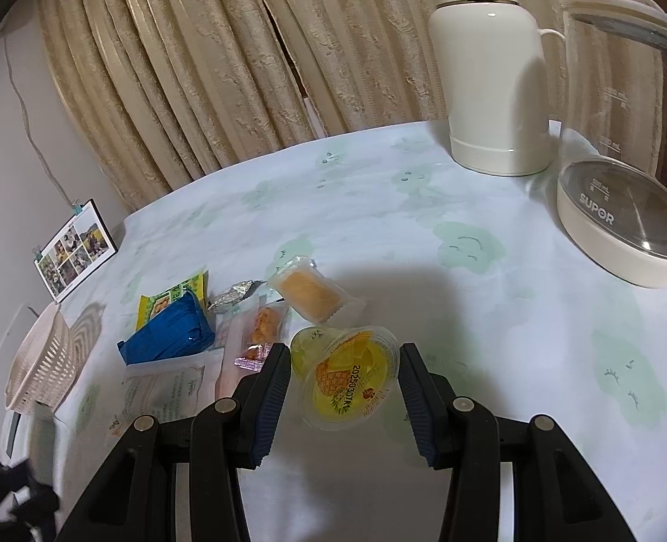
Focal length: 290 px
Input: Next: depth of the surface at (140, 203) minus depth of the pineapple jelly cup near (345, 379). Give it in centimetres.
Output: 100.9
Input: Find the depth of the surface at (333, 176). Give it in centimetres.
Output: 35.3
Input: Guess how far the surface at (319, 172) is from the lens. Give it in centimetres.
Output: 37.7
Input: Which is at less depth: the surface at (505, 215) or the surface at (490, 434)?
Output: surface at (490, 434)
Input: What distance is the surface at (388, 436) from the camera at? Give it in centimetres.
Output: 12.3
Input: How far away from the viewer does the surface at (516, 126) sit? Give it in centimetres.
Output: 20.7
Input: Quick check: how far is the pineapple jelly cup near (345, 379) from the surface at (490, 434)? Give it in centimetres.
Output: 6.2
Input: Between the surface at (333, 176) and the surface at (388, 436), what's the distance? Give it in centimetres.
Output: 30.9
